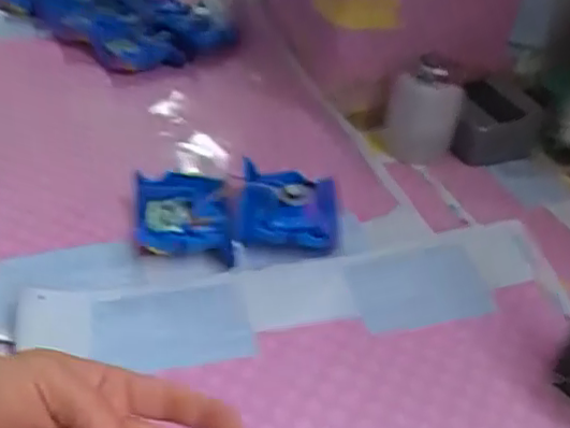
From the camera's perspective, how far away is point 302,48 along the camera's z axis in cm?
68.6

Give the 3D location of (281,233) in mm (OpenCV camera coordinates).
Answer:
(-3, 16, 532)

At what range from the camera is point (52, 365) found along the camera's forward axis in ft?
0.999

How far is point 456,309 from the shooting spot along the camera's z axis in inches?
20.58

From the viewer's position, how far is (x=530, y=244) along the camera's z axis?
0.546 m

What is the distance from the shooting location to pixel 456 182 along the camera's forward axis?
0.671m

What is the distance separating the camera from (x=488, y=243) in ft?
1.764

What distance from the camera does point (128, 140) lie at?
74.6 cm

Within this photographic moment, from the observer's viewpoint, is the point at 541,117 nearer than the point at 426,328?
No

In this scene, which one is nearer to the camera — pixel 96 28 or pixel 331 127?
pixel 331 127

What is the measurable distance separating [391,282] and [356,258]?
0.109ft

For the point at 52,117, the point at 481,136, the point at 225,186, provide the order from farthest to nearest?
1. the point at 52,117
2. the point at 481,136
3. the point at 225,186

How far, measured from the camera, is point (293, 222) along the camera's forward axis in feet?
1.756

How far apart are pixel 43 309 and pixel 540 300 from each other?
38.1 cm

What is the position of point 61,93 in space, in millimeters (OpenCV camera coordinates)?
(-273, -148, 813)

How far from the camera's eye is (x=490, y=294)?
1.723ft

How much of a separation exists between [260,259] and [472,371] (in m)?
0.178

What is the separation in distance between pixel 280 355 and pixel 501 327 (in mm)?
179

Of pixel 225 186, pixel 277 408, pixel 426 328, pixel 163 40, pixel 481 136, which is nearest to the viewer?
pixel 277 408

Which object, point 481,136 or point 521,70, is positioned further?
point 521,70

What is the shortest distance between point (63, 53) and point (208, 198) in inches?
12.85

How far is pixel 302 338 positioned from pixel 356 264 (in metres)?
0.091

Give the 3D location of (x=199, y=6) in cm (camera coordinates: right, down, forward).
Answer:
(-10.9, -26.1, 84.2)
